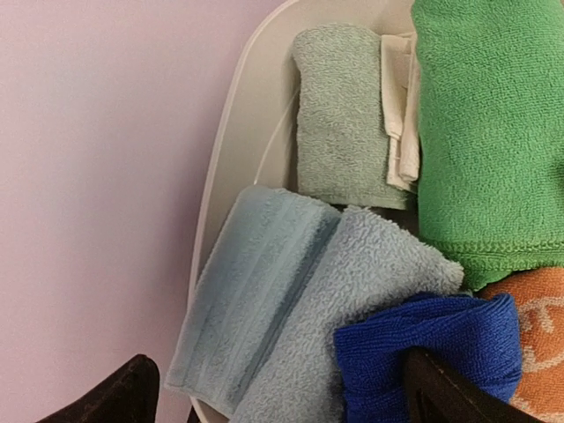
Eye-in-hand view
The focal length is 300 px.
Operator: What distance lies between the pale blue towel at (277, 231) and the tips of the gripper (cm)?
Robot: That's about 8.7cm.
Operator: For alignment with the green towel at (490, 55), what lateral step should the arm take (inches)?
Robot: Roughly 3.6in to the right.
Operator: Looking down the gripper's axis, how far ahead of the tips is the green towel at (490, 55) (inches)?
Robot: It's 2.1in.
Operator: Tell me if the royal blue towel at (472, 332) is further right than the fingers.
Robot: Yep
